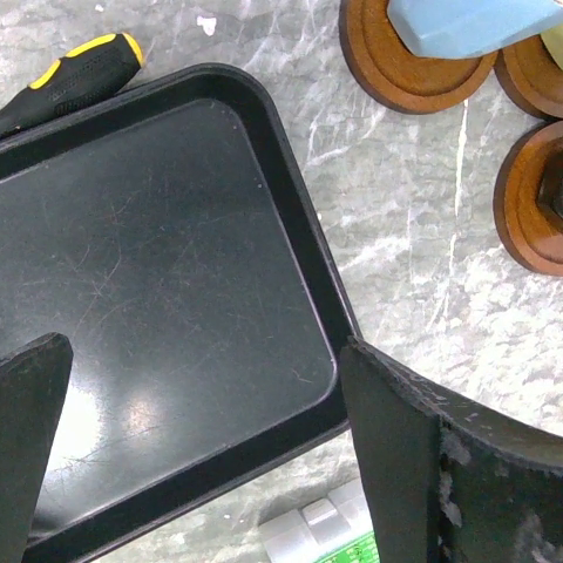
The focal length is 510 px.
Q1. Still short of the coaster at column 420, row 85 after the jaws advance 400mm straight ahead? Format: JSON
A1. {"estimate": false}

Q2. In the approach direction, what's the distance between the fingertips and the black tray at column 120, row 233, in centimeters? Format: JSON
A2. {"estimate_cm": 13.6}

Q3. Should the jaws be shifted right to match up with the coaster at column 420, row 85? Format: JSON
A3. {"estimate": true}

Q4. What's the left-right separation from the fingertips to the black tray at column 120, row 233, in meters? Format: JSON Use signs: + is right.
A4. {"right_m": -0.058}

